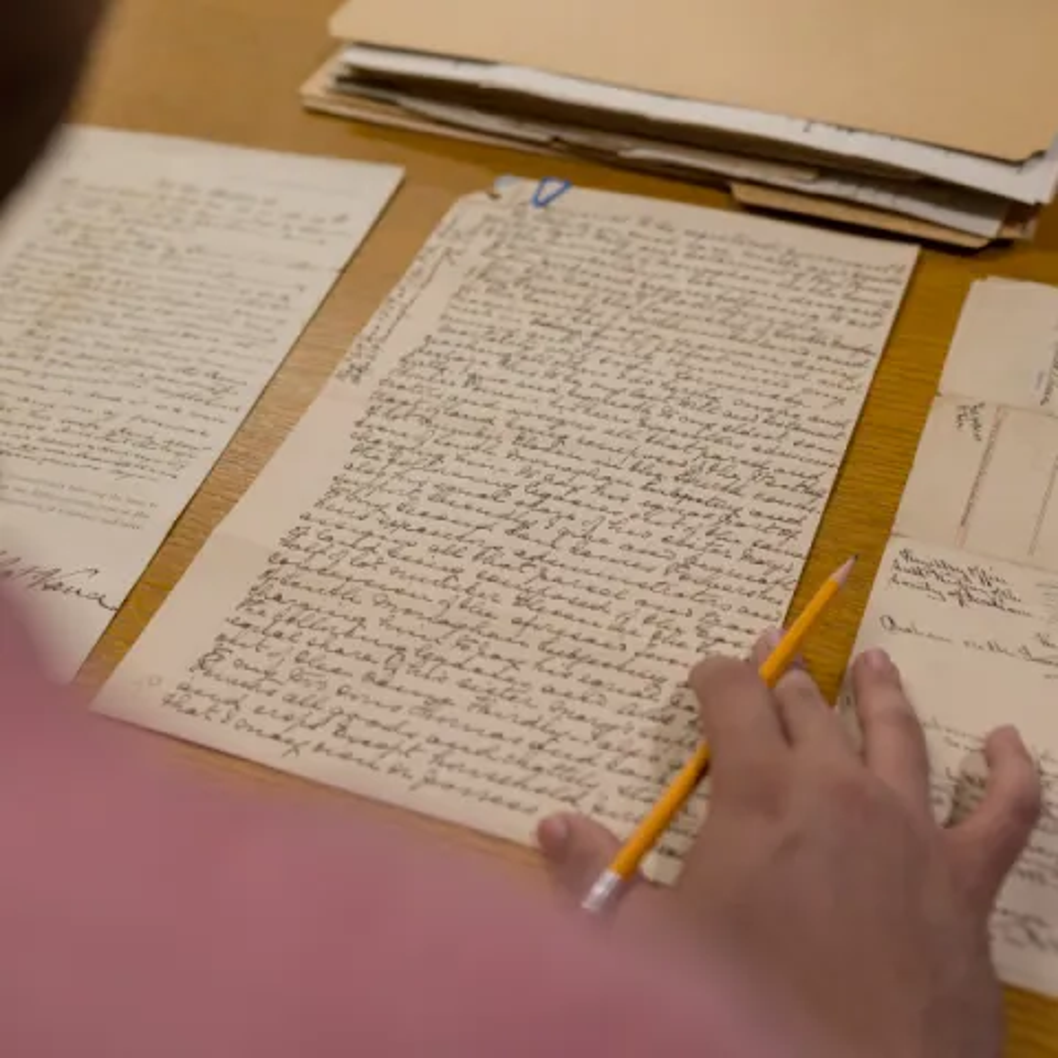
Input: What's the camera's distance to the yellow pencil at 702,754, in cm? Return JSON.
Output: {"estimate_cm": 71.6}
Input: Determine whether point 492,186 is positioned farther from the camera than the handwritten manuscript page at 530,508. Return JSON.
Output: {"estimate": true}
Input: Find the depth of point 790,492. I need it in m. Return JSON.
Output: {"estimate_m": 0.809}
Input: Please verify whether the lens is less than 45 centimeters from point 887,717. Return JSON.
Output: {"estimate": false}
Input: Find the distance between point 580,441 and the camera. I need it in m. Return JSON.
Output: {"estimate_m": 0.837}
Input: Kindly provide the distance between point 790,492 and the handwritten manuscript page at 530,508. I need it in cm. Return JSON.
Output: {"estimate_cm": 9.8}
